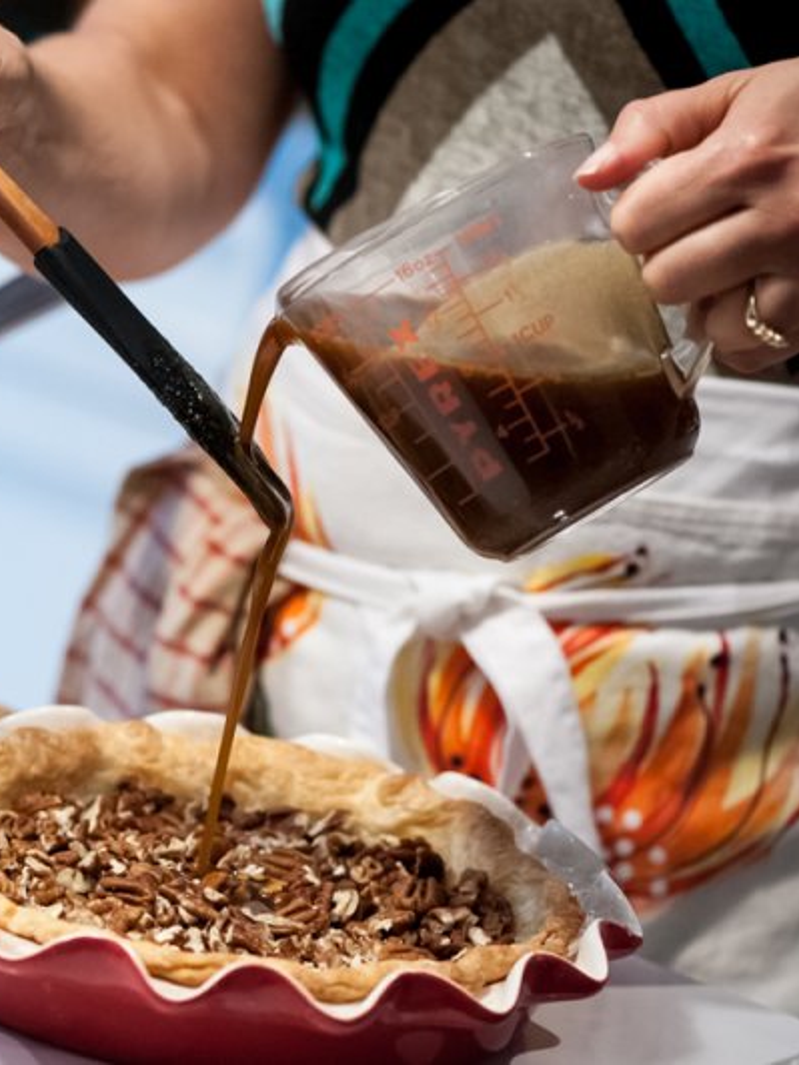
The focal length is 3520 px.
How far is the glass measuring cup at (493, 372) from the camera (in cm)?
104.5
